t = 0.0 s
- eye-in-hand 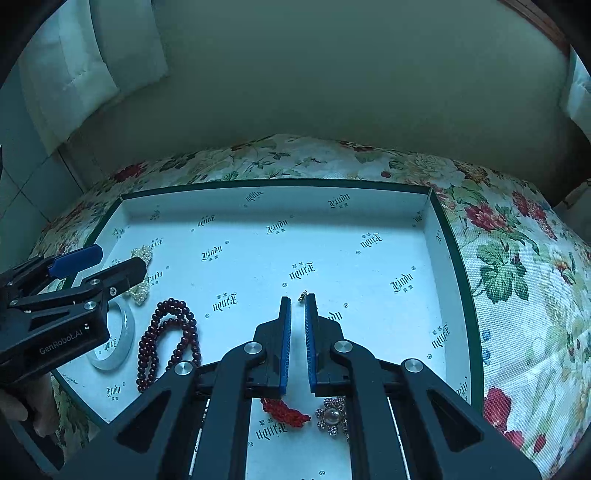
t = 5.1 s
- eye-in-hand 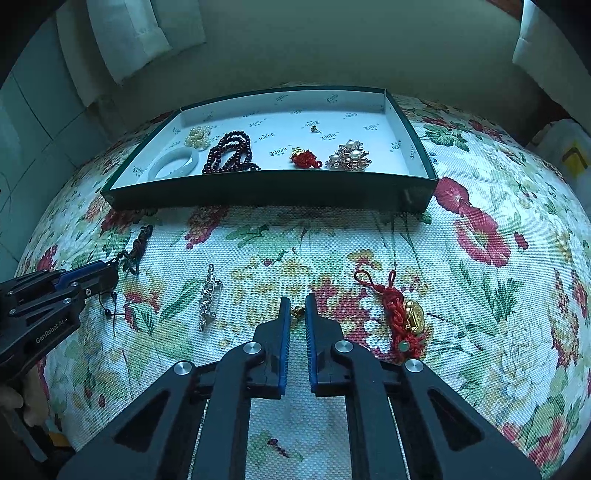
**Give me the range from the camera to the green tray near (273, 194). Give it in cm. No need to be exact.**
17 centimeters or so.

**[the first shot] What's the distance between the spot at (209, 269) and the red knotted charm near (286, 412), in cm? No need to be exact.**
Around 12 centimeters.

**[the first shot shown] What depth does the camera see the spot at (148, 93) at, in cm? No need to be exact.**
30 centimeters from the camera.

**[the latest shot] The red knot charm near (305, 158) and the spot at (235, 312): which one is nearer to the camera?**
The nearer one is the spot at (235, 312).

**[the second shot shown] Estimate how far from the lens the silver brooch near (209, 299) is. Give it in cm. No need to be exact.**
I'd say 12 centimeters.

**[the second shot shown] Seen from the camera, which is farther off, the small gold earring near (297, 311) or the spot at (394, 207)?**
The spot at (394, 207) is farther.

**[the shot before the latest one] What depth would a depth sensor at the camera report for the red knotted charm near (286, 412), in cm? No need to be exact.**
Close to 9 centimeters.

